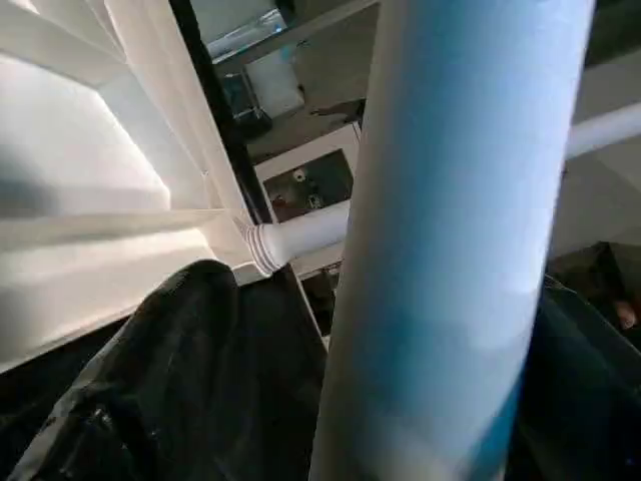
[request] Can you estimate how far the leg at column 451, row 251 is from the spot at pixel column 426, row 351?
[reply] 19 millimetres
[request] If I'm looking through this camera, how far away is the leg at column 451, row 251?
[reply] 69 millimetres
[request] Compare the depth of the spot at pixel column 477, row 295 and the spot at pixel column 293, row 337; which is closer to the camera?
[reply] the spot at pixel column 477, row 295
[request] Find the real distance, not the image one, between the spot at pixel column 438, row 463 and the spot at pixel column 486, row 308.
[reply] 29 millimetres
